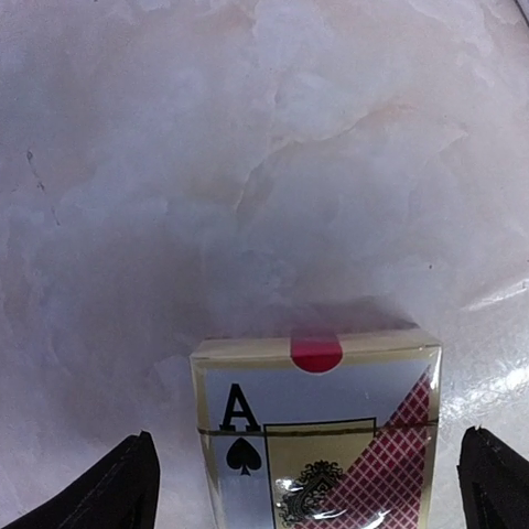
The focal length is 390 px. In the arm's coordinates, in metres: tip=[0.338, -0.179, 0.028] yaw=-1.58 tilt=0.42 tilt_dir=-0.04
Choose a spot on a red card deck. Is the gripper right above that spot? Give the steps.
Red card deck: pixel (317, 435)
Spot straight below the gripper: (306, 457)
Gap right in the picture ≈ 0.003 m
Gap up in the picture ≈ 0.006 m
Picture right, in the arm's axes = (cos(yaw), sin(yaw)) = (cos(-1.58), sin(-1.58)) = (-0.009, -1.000)
Picture up, in the arm's axes = (-sin(yaw), cos(yaw)) = (1.000, -0.009)
Move = gap right × picture right + gap up × picture up = 0.003 × (-0.009, -1.000) + 0.006 × (1.000, -0.009) = (0.006, -0.003) m
New position = tip + move = (0.338, -0.179) + (0.006, -0.003) = (0.344, -0.182) m
Distance to move = √(0.006² + (-0.003)²) = 0.007 m
Lined up (within 0.02 m)? 0.007 < 0.02, so yes
